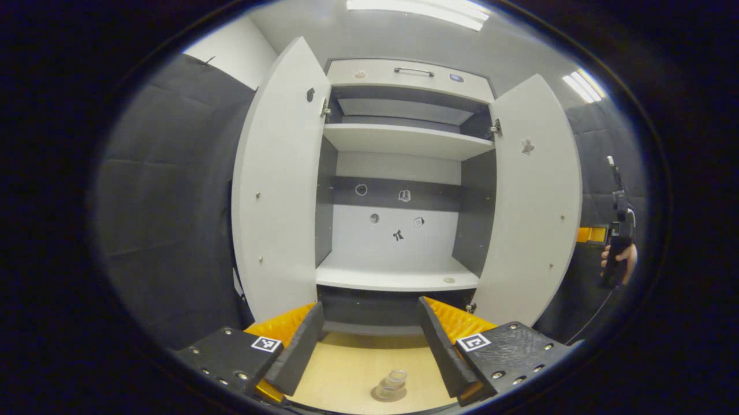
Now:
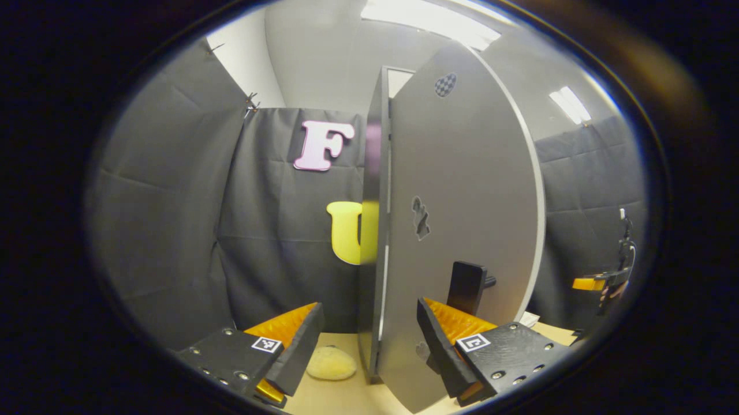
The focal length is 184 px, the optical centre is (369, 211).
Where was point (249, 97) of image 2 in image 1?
[255, 90]
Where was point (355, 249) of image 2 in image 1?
hidden
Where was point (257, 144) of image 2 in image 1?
hidden
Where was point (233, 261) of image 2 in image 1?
hidden
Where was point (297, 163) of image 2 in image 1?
hidden
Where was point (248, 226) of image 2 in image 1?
hidden
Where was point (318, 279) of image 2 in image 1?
hidden
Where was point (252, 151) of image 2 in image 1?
hidden
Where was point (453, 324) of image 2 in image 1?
on the gripper
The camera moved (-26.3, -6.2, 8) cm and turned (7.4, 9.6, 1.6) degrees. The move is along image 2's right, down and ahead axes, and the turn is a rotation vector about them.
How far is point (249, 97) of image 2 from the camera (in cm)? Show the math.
Same point in image 1: (255, 90)
Lens distortion: too large to triangulate
Depth ≈ 78.1 cm
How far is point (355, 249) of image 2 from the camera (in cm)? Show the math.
Same point in image 1: hidden, so can't triangulate
Depth ≈ 81.3 cm
